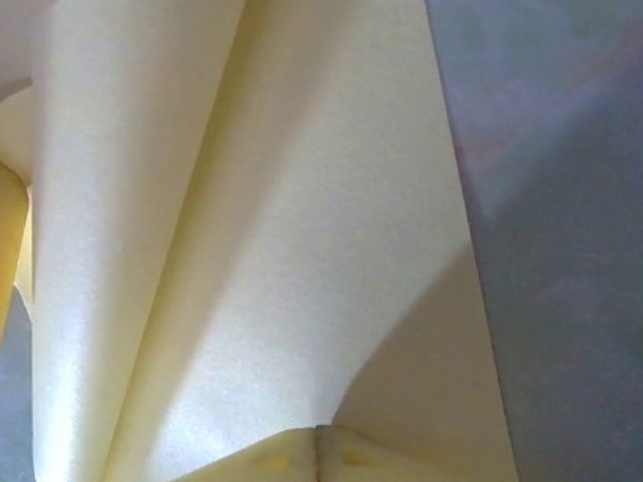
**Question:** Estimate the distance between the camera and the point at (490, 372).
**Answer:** 7.4 cm

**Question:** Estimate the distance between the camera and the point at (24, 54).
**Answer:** 9.7 cm

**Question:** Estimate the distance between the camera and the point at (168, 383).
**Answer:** 11.0 cm

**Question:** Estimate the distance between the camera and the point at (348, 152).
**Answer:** 7.3 cm

